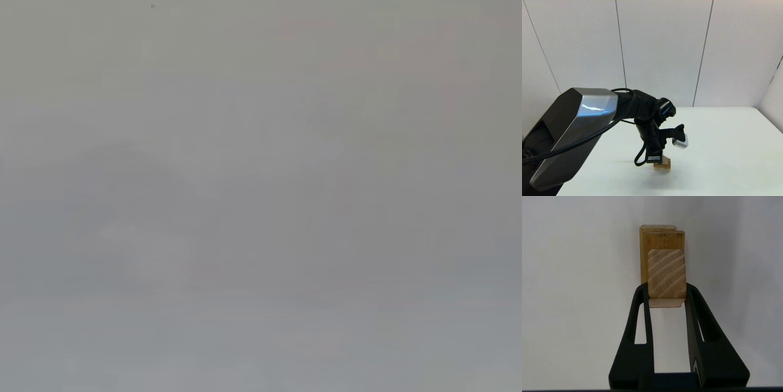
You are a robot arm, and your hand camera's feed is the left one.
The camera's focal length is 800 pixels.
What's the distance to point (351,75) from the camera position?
~50.6 cm
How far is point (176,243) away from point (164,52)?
~16.3 cm
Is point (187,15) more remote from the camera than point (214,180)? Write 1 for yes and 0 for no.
1
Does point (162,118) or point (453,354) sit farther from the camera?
point (162,118)
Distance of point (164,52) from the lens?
~50.4 cm
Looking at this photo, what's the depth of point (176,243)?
~39.0 cm
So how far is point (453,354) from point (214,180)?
~14.8 cm
